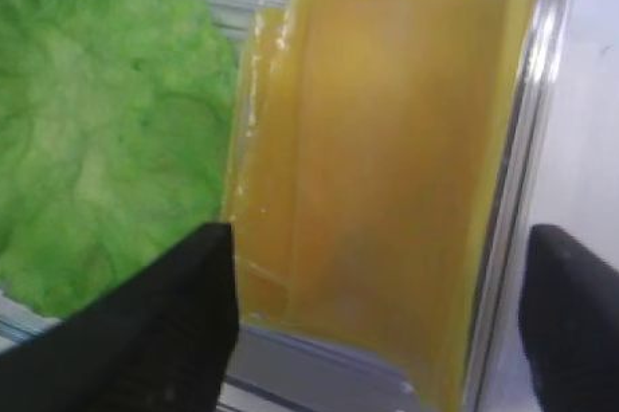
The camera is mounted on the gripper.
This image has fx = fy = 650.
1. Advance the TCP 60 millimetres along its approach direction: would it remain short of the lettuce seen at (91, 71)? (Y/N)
Y
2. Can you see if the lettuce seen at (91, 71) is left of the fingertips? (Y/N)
Y
